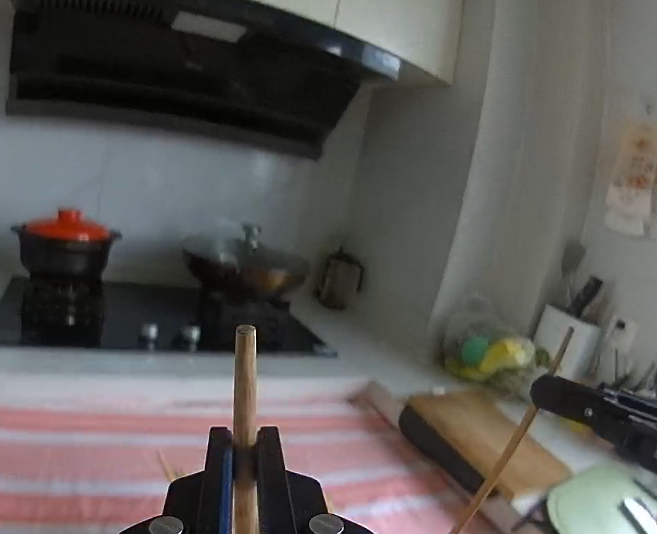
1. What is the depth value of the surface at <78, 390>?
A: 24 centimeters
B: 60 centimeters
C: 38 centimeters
B
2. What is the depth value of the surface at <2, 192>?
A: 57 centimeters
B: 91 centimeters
B
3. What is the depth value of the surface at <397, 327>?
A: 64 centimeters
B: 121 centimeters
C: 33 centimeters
B
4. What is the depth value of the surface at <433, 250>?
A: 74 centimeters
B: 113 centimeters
B
